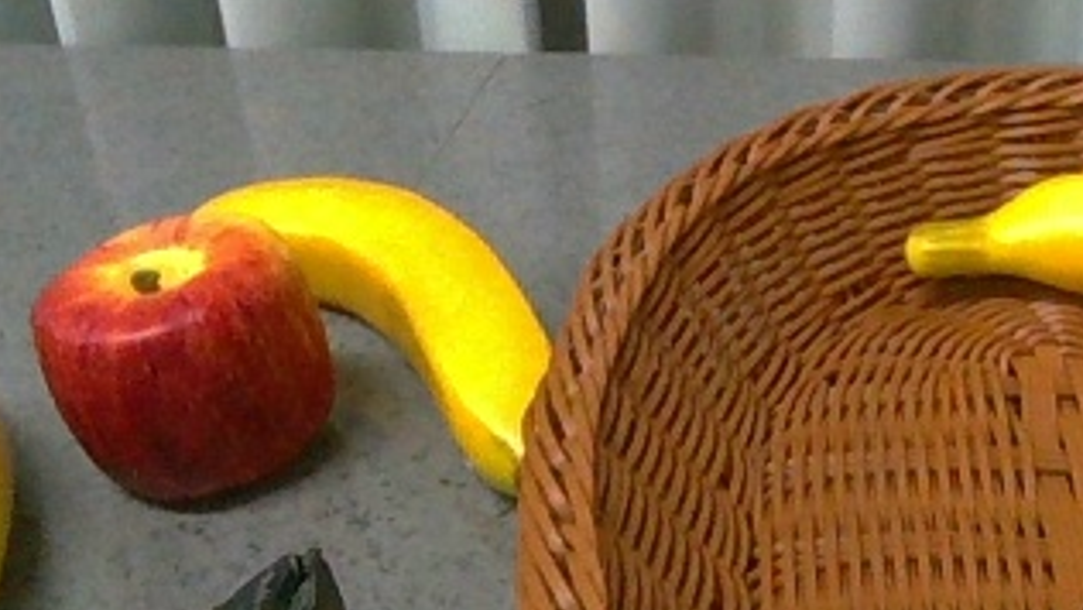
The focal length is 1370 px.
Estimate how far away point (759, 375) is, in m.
0.36
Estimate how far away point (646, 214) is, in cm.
34.3
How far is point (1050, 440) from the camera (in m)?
0.35
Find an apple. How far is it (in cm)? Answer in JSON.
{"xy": [179, 340], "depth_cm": 32.2}
